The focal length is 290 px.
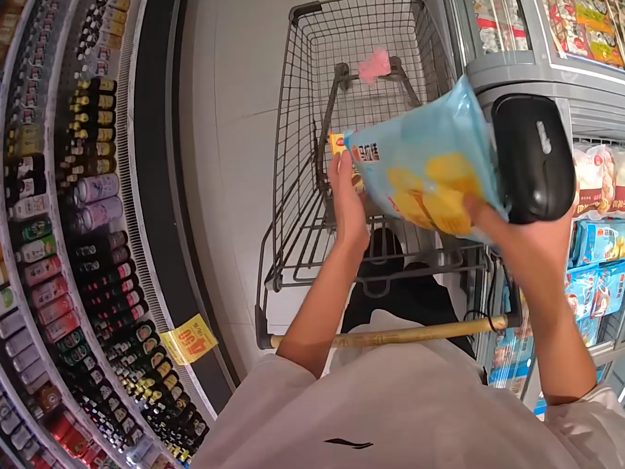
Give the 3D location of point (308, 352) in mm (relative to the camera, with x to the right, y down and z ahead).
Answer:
(-11, 158, 365)

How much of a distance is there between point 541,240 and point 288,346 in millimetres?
337

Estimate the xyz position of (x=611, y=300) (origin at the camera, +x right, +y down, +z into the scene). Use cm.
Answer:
(114.4, 28.2, 62.6)

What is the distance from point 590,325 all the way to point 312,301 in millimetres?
1285

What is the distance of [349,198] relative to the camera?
37.5 centimetres

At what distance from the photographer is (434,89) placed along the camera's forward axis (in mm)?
725

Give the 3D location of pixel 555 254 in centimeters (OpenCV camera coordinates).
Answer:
(18.8, 1.8, 16.4)

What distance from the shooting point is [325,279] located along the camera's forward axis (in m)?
0.384

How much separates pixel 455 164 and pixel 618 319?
127.9 centimetres

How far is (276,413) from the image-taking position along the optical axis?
242mm

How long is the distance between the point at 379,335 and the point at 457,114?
0.412m

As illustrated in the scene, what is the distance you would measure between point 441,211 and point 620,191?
0.955m

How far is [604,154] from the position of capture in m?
0.526

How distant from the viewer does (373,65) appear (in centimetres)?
80.3

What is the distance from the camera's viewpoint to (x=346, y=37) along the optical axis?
78.8 centimetres

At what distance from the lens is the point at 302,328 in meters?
0.385

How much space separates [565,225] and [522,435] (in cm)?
22.6

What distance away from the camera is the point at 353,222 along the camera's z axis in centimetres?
37.8
